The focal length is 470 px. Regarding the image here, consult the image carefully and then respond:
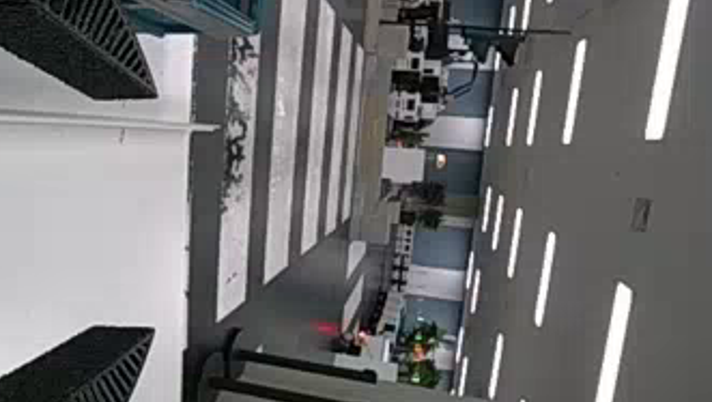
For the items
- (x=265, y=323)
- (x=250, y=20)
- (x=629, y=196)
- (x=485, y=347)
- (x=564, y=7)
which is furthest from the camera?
(x=485, y=347)

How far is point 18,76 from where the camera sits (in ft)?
1.16

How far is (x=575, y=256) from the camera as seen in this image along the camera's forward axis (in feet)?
17.04

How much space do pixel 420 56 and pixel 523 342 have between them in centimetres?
533.6

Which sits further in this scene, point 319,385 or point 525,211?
point 525,211

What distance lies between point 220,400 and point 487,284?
29.585 ft

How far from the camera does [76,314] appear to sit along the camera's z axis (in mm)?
431

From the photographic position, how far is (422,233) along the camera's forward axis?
14623mm

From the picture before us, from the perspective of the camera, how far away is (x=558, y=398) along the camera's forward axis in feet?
16.65

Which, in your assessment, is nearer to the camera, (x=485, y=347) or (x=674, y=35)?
(x=674, y=35)

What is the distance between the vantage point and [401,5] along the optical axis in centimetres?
646.0

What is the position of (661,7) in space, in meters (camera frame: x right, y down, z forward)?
(2.407, -1.533, 3.911)

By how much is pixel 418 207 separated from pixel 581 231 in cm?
939.1

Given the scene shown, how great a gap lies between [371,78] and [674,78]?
3.89 meters

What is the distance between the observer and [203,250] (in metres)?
2.28

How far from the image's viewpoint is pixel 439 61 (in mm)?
9764

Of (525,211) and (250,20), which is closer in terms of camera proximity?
(250,20)

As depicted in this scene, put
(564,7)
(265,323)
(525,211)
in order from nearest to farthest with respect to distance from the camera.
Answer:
(265,323), (564,7), (525,211)

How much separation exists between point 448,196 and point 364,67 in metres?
8.51

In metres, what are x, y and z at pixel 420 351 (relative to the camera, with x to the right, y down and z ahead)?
(1.461, 3.467, 10.764)

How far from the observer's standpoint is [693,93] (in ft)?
10.62

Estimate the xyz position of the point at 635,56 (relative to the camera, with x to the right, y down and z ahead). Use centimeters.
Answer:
(242.9, -125.8, 428.5)

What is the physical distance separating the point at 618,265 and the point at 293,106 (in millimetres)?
2986
